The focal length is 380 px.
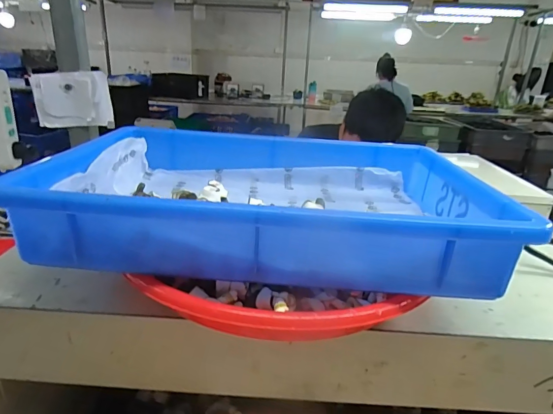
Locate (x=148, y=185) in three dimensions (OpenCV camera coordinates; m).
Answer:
(-0.150, -0.026, 0.435)

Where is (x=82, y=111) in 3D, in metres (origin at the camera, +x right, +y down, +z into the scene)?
(-0.263, -0.129, 0.501)

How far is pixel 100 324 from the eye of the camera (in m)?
0.285

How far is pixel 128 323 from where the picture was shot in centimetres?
28.5

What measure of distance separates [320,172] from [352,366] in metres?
0.231

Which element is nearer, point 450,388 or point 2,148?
point 450,388

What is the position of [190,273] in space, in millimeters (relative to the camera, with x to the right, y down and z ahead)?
(-58, 45, 254)

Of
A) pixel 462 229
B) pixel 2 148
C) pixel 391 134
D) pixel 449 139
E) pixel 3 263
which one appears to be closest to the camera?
pixel 462 229

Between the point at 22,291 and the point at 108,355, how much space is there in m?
0.086

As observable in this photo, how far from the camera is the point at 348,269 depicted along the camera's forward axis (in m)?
0.251

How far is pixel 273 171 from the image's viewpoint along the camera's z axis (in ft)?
1.483

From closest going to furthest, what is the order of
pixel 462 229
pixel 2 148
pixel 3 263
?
1. pixel 462 229
2. pixel 3 263
3. pixel 2 148

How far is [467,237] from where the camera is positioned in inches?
9.07

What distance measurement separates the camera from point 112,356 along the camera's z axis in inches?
11.45

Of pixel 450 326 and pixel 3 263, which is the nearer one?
pixel 450 326

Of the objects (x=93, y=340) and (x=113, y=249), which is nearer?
(x=113, y=249)

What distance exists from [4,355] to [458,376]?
0.357 meters

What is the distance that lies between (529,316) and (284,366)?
20.2 cm

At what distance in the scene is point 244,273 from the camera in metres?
0.251

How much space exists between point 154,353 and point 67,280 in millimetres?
97

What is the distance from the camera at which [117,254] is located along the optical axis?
0.261 meters

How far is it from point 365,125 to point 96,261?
3.297ft

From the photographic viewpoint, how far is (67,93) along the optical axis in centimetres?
49.9
